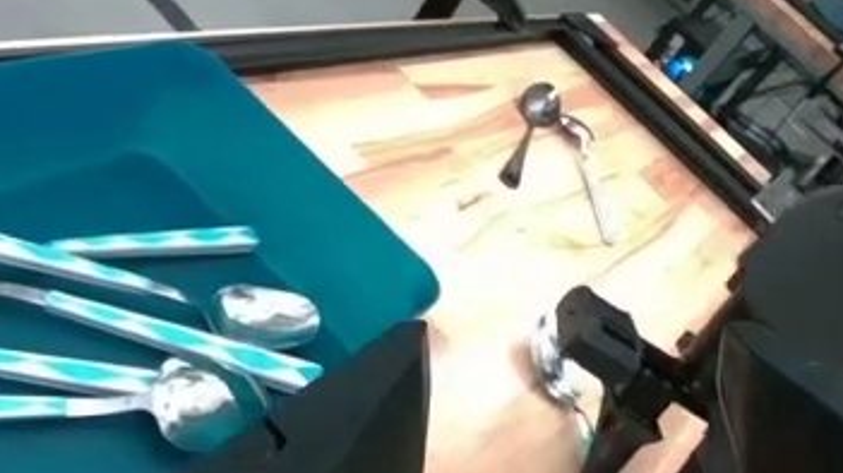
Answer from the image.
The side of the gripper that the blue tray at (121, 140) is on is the left.
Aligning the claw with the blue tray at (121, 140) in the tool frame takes 8.1 inches left and 1.6 inches down.
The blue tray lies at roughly 15.5 inches from the camera.
